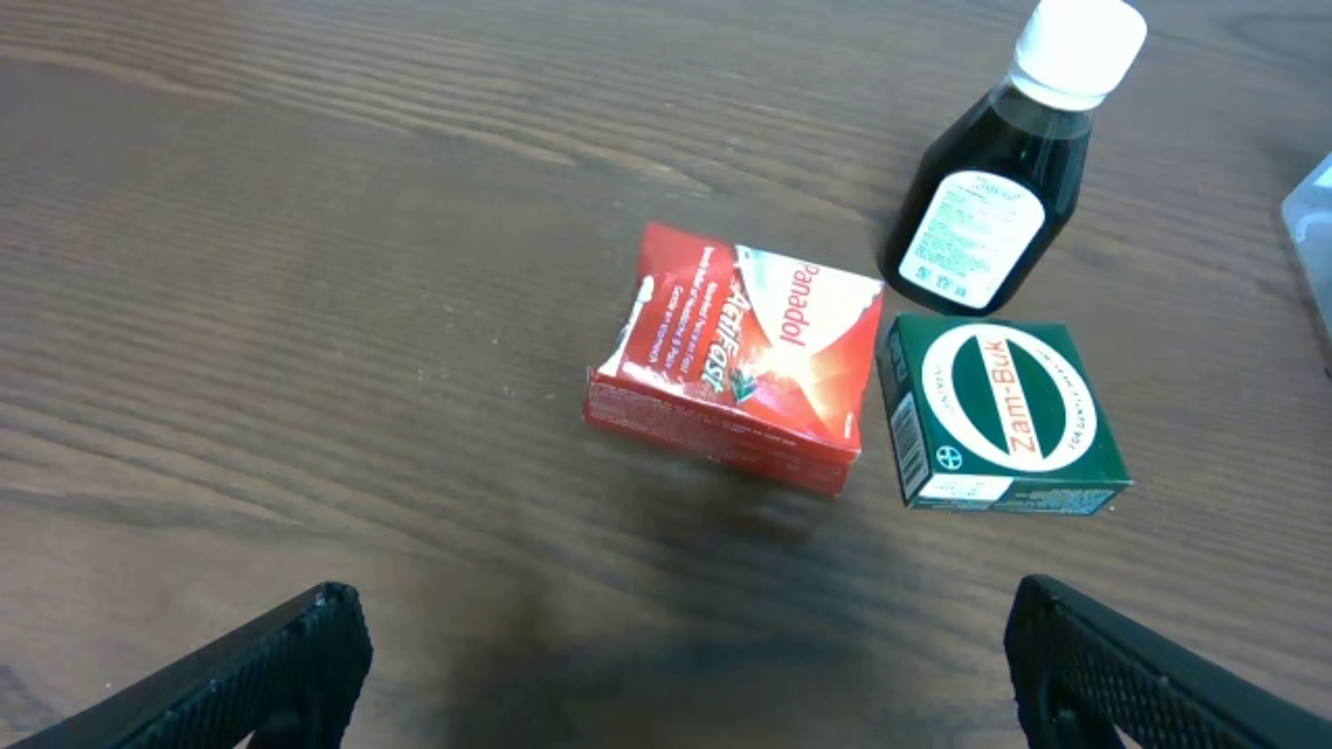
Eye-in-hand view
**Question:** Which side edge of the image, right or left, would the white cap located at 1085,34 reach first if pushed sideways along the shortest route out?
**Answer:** right

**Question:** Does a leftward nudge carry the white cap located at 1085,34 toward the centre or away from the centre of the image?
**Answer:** toward the centre

